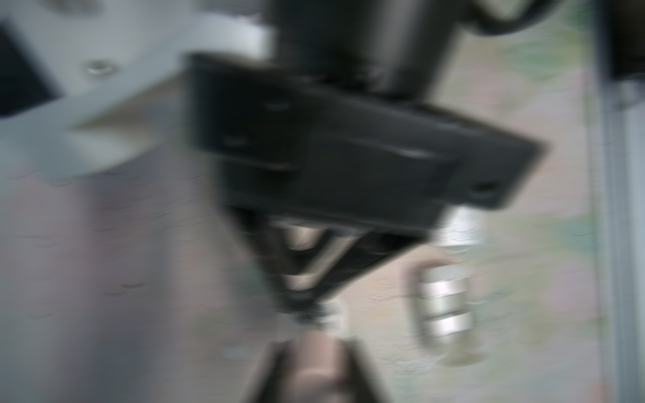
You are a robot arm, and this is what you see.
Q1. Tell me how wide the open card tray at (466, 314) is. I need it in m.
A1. 0.037 metres

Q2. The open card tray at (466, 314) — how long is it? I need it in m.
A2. 0.075 metres

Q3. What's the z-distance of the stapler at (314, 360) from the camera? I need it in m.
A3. 0.074 metres

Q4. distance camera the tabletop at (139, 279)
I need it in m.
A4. 0.181 metres

